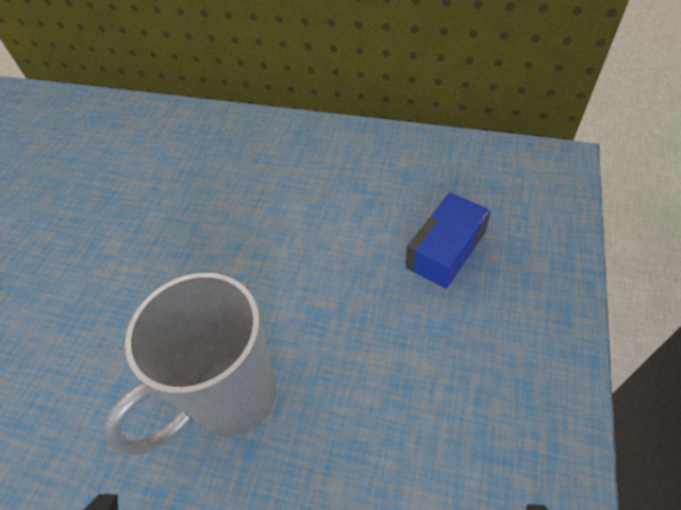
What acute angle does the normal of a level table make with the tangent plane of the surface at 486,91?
about 0°
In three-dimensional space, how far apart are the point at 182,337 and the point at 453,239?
about 23.0cm
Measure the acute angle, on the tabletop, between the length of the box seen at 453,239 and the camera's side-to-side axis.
about 54°
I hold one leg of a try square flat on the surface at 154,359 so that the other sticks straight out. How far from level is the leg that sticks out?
about 4°
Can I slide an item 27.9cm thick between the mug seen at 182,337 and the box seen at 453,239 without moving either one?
no
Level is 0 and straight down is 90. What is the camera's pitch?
about 54°
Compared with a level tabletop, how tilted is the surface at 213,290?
about 86°
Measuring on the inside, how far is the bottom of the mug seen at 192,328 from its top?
about 10.4cm
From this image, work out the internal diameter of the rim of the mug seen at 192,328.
about 7.4cm
